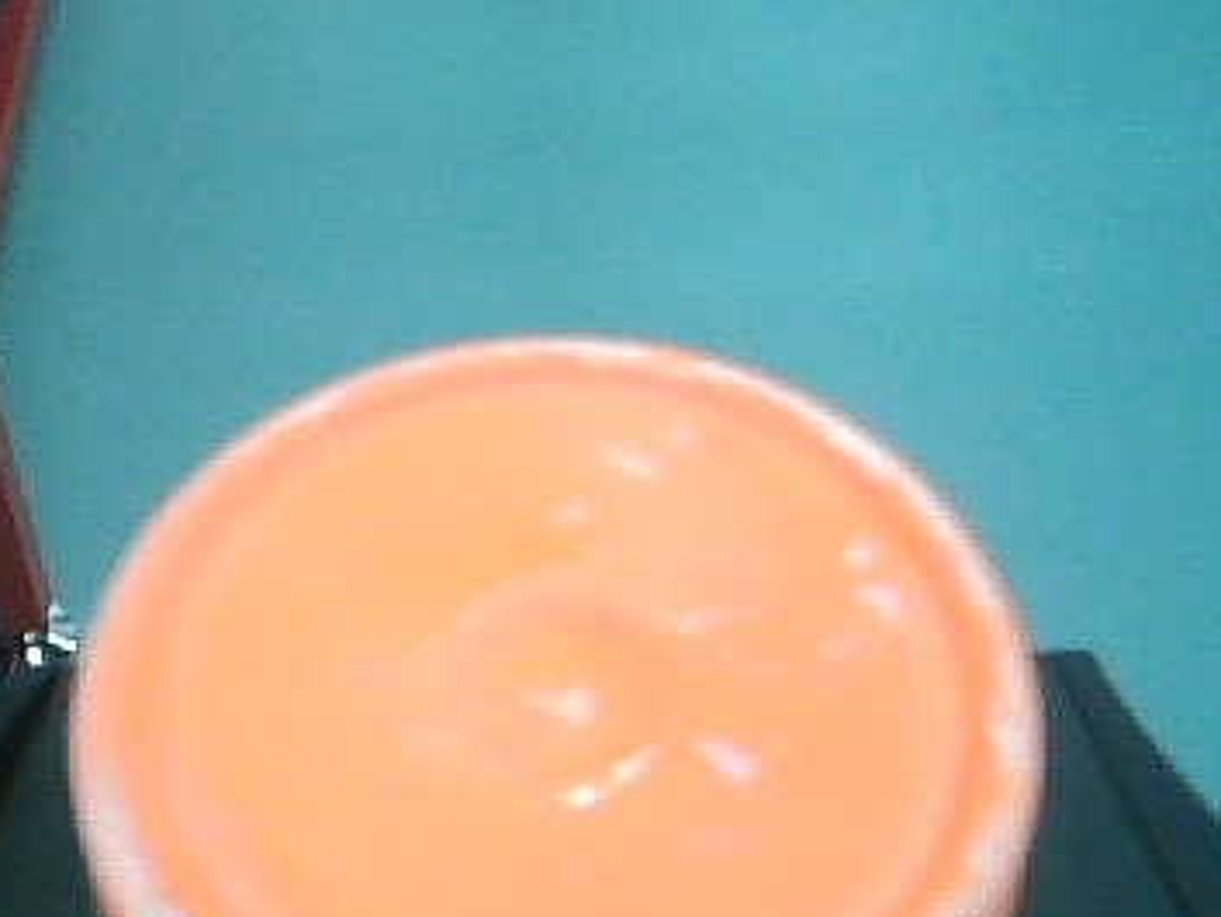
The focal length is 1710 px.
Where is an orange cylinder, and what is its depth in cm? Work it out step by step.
Position in the image: (558, 704)
Opposite edges: (70, 763), (1039, 763)
Apparent size = 1039 - 70 = 969 px
True size: about 5.1 cm
Depth = focal length * true size / apparent size = 1710 * 5.1 / 969 = 9.0 cm
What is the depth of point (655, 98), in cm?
190.4
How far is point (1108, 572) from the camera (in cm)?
146.1
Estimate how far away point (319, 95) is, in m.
1.887
